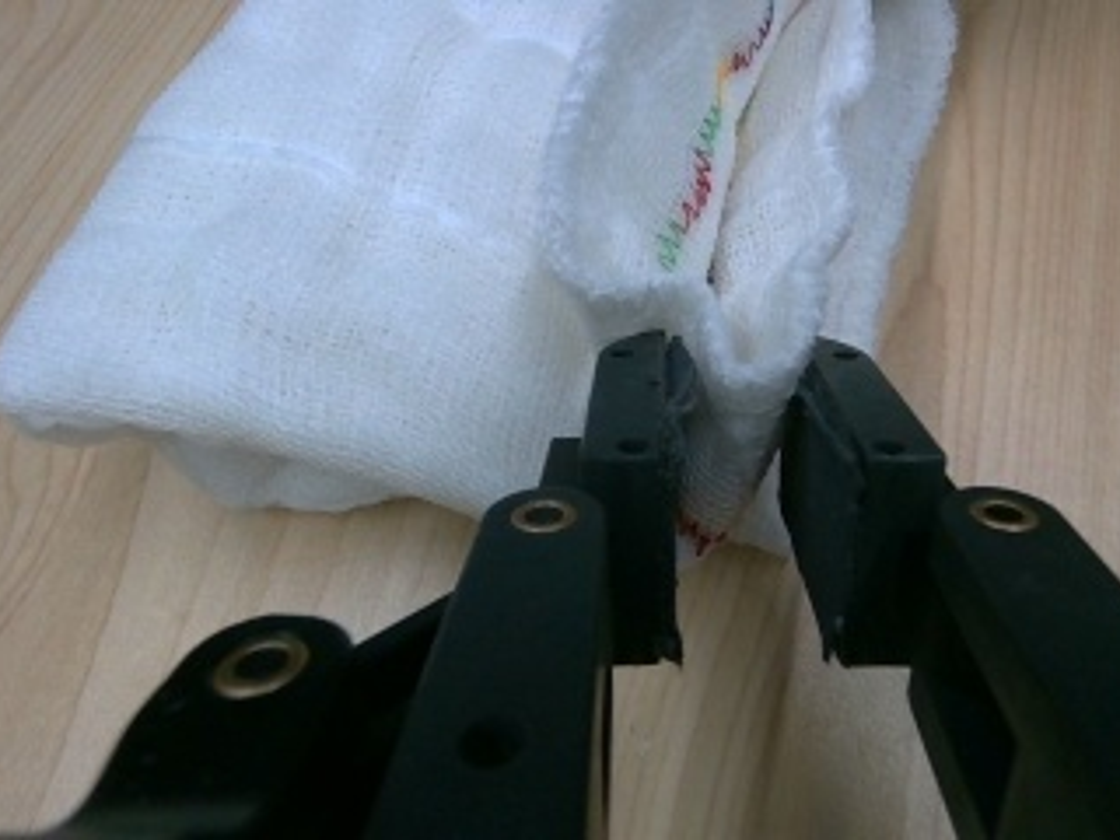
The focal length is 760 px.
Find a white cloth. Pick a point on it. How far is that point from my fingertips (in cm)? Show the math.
Where the fingertips would meet: at (743, 434), depth ≈ 11.2 cm
White cloth: at (435, 190), depth ≈ 11.1 cm
Ahead = object depth - fingertip depth = 11.1 - 11.2 = -0.1 cm
Right of the fingertips ≈ -4.5 cm
Down from the fingertips ≈ -3.6 cm
Distance = sqrt(ahead^2 + right^2 + down^2) = sqrt((-0.1)^2 + (-4.5)^2 + (-3.6)^2) = 5.8 cm
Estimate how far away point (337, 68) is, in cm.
13.1
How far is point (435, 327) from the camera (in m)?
0.116
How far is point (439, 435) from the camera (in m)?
0.110
